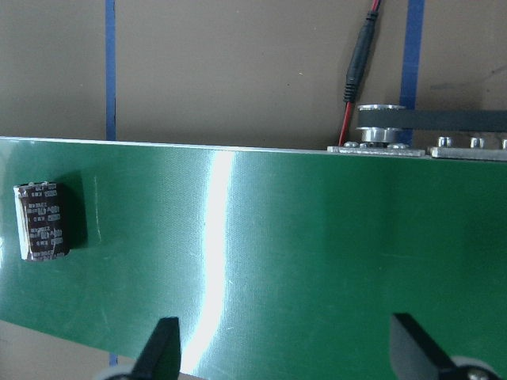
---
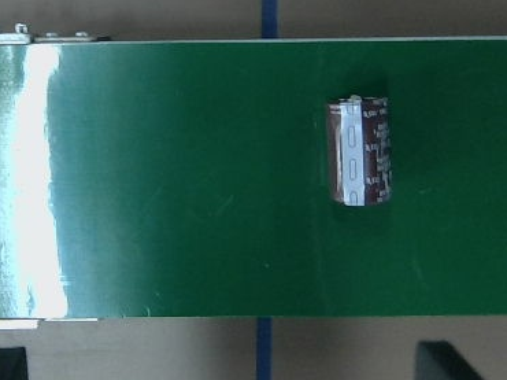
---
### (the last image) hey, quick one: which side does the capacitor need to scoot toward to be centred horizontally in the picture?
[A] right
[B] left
B

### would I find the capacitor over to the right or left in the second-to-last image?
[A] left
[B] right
A

